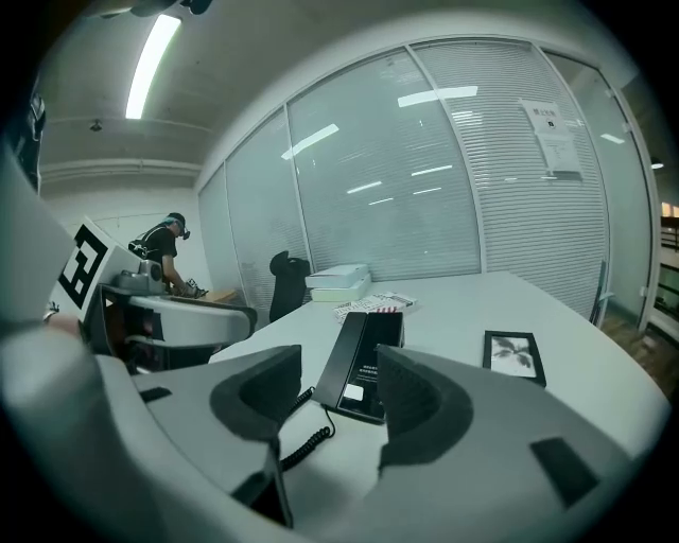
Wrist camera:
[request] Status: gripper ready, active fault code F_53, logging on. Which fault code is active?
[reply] F_53
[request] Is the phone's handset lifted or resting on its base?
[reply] Resting on its base
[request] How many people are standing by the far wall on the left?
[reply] There is one person there.
[request] What is the true 3D distance from the surface at (357, 179) to the telephone near (366, 361)?
[reply] Approximately 38.1 inches.
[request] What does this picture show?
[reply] A gripper reaches towards a black desk phone on a white table in an office, with a framed picture and papers nearby and a person working in the background.
[request] Give me the range from the camera to the telephone near (366, 361).
[reply] Somewhere near 9.4 inches.
[request] Which one's nearer, the surface at (214, 219) or the surface at (453, 248)?
[reply] Should be the surface at (453, 248).
